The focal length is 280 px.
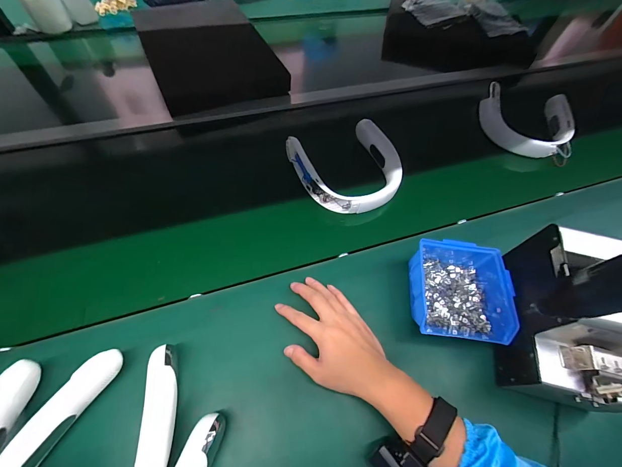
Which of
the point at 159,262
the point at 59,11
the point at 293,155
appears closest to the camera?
the point at 159,262

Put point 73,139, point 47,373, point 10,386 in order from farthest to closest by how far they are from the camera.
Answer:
1. point 73,139
2. point 47,373
3. point 10,386

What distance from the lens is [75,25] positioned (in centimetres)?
79.6

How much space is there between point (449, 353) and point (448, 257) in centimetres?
15.1

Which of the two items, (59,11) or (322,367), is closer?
(322,367)

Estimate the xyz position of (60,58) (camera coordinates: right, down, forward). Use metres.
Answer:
(-0.745, -0.520, 0.840)

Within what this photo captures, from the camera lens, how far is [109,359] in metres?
0.34

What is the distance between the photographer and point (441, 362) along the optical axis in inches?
16.22

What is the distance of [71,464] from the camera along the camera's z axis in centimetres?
31.5

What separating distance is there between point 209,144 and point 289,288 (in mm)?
616

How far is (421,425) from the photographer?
303mm

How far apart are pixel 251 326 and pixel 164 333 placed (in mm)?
117

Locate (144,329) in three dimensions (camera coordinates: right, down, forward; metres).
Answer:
(-0.226, 0.131, 0.385)

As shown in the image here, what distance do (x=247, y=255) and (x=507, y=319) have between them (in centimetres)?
40.7

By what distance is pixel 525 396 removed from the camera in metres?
0.38

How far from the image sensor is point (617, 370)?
12.19 inches

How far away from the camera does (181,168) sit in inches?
33.22

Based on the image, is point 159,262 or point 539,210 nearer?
point 159,262

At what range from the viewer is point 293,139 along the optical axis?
56.1 centimetres

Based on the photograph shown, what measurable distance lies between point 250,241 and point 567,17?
206.8 centimetres

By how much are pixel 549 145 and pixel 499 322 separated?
0.50 metres

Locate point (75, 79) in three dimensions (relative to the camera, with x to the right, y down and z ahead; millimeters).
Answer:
(-741, -486, 892)

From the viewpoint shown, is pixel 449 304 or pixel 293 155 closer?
pixel 449 304
